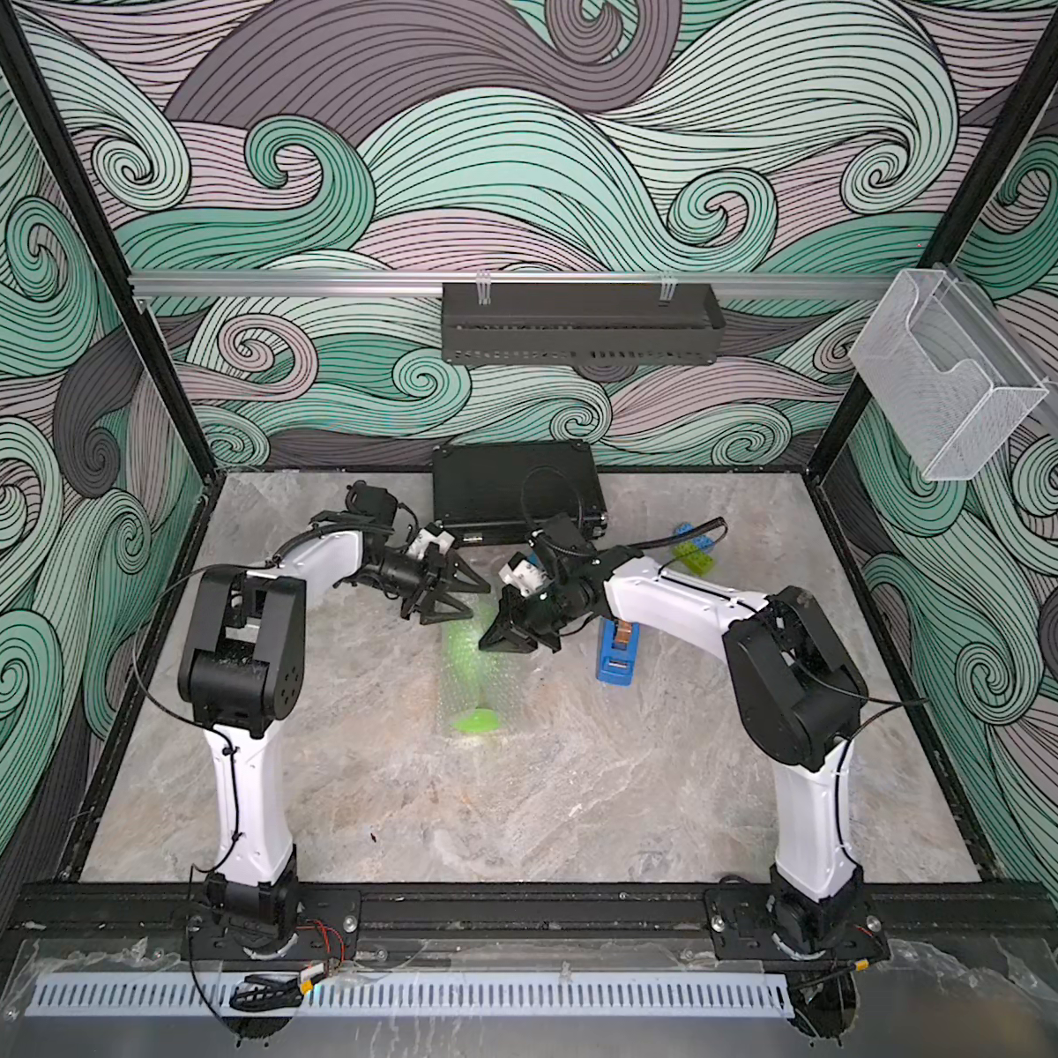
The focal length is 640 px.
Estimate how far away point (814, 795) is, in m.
0.570
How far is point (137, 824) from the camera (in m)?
0.827
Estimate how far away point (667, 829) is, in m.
0.822
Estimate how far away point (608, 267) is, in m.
0.978
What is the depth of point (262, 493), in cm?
121.0
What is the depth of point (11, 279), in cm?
76.8
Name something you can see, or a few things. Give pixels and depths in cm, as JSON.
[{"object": "black case", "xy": [518, 501], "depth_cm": 81.8}]
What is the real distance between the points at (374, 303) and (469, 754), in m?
0.704
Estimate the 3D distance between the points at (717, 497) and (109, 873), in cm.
109.7
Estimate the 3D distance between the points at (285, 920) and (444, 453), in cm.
76.6
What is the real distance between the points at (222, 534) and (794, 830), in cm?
97.1
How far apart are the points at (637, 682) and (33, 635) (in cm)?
81.7
